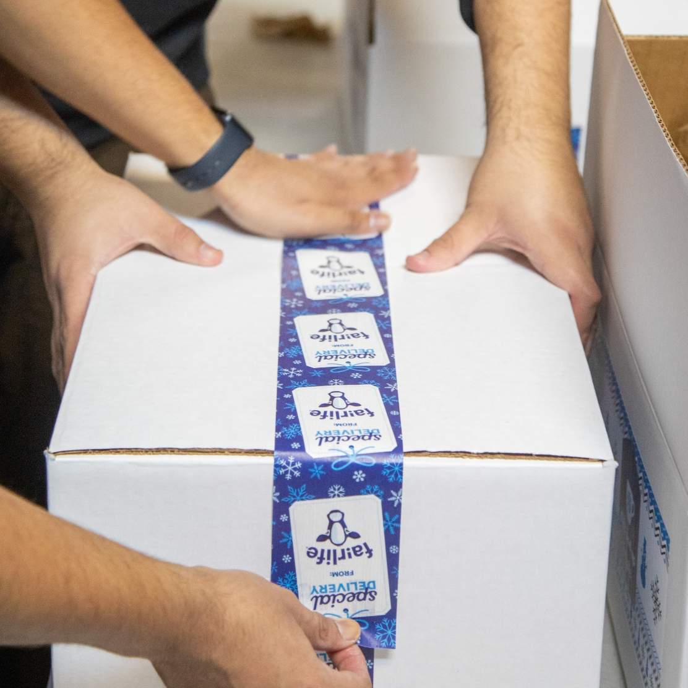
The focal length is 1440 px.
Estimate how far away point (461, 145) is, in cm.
139.6
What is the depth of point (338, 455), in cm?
80.7
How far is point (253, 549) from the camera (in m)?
0.825
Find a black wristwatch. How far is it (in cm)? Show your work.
Pixel: (215, 155)
Endpoints: (185, 189), (242, 127)
Size in pixels = sqrt((242 - 185)^2 + (189 - 127)^2) = 84 px
Real size: about 6.1 cm
Distance = focal length * real size / size in pixels = 1440 * 6.1 / 84 = 104.6 cm
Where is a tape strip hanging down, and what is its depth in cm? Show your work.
Pixel: (339, 435)
Endpoints: (330, 239), (370, 669)
Size in pixels = sqrt((370 - 330)^2 + (669 - 239)^2) = 432 px
Real size: about 25.0 cm
Distance = focal length * real size / size in pixels = 1440 * 25.0 / 432 = 83.3 cm
